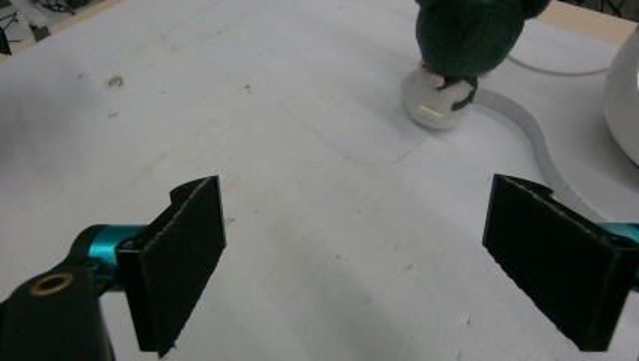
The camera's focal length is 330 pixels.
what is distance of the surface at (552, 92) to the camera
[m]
Approximately 0.248 meters.

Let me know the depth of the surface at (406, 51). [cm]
It's about 31.4 centimeters away.

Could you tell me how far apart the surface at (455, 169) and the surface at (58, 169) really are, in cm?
33.4 centimeters

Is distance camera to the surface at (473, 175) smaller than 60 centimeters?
yep

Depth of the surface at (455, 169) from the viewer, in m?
Close to 0.234 meters.

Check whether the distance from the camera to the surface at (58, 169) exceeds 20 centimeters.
yep

